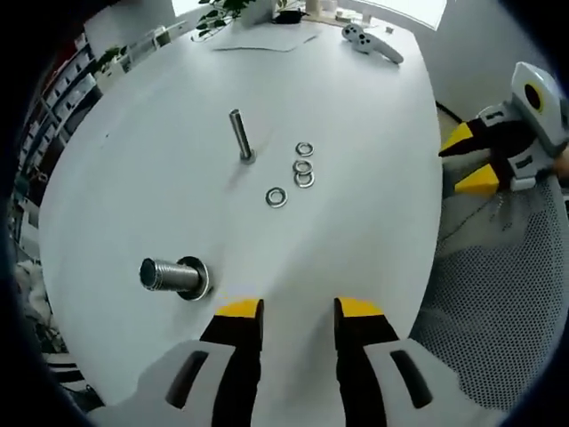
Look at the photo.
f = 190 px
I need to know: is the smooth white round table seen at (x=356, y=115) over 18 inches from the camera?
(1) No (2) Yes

1

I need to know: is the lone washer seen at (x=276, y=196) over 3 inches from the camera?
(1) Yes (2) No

1

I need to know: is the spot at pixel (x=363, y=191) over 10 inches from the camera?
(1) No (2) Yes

1

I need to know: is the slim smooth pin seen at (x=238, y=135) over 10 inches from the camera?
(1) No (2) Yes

1

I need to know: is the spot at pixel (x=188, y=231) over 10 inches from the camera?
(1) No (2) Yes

1

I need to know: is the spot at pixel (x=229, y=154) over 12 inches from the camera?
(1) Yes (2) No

2

